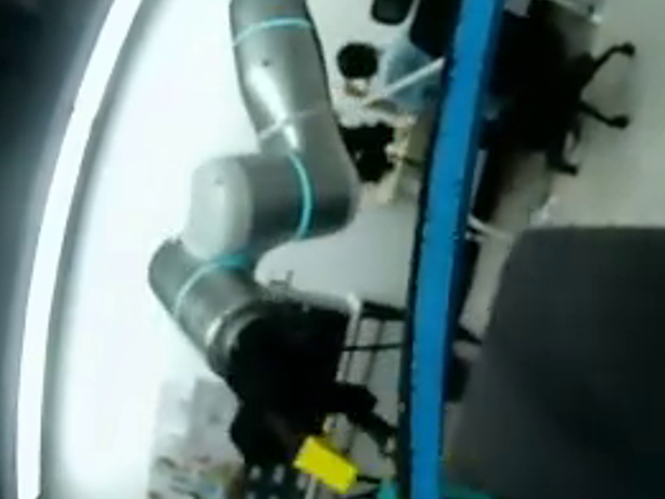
**Question:** please estimate depth for point column 19, row 87
Measure in cm.
**Answer:** 269 cm.

**Question:** Estimate the extra distance from the camera to point column 505, row 204 compared with point column 347, row 469. Measure in cm.
**Answer:** 265 cm.

**Question:** What's the spatial distance between point column 459, row 148 and point column 434, row 423? Measure in cm.
**Answer:** 5 cm.

**Question:** Guess how far point column 118, row 327 is from the lens. Measure in cm.
**Answer:** 310 cm.

**Question:** What is the true 3D distance from point column 19, row 87 to point column 347, row 469? Measure in cm.
**Answer:** 322 cm.

**Question:** distance camera point column 95, row 110
Measure in cm.
**Answer:** 290 cm.

**Question:** Give me the direct distance from point column 95, row 110 to point column 505, row 204. Measure in cm.
**Answer:** 247 cm.

**Question:** What's the depth of point column 459, row 148 in this frame? Measure in cm.
**Answer:** 9 cm.

